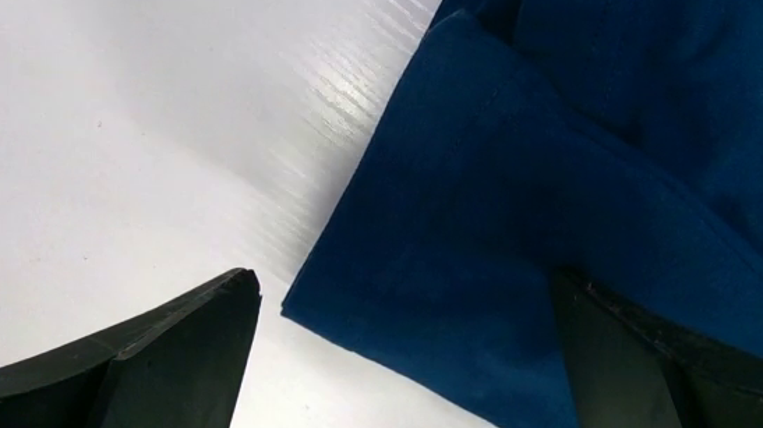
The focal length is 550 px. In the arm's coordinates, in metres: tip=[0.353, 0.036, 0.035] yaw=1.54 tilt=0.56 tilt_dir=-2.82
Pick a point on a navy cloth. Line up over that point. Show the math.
Navy cloth: pixel (601, 130)
Where the gripper would land: (408, 269)
Error right in the image ≈ 0.050 m
Error up in the image ≈ 0.041 m
Image right, in the arm's axes = (cos(yaw), sin(yaw)) = (cos(1.54), sin(1.54)) = (0.031, 1.000)
Image up, in the arm's axes = (-sin(yaw), cos(yaw)) = (-1.000, 0.031)
Move = error right * image right + error up * image up = 0.050 * (0.031, 1.000) + 0.041 * (-1.000, 0.031) = (-0.039, 0.051) m
Goal = tip + move = (0.353, 0.036) + (-0.039, 0.051) = (0.314, 0.087) m
Length of the move = sqrt((-0.039)^2 + 0.051^2) = 0.064 m
Lined up already (within 0.02 m)? 0.064 >= 0.02, so no
